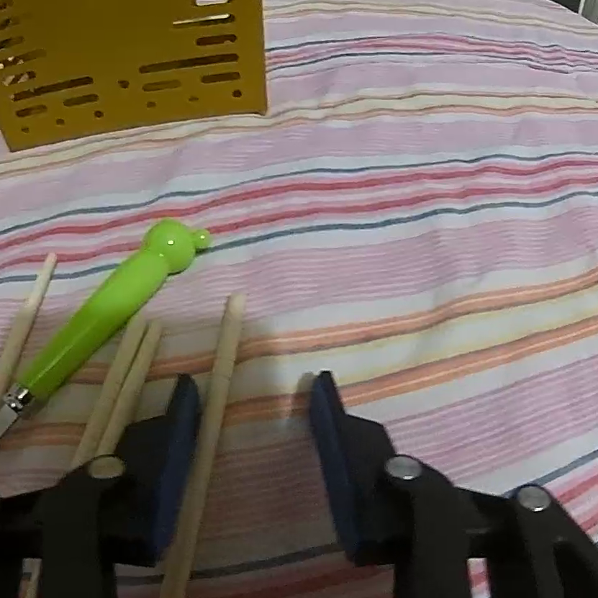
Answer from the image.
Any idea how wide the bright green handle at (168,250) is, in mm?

14 millimetres.

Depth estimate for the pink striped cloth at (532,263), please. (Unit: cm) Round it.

15 centimetres.

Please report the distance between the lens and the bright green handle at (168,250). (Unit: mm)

150 millimetres.

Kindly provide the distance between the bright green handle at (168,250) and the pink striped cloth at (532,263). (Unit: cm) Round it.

14 centimetres.

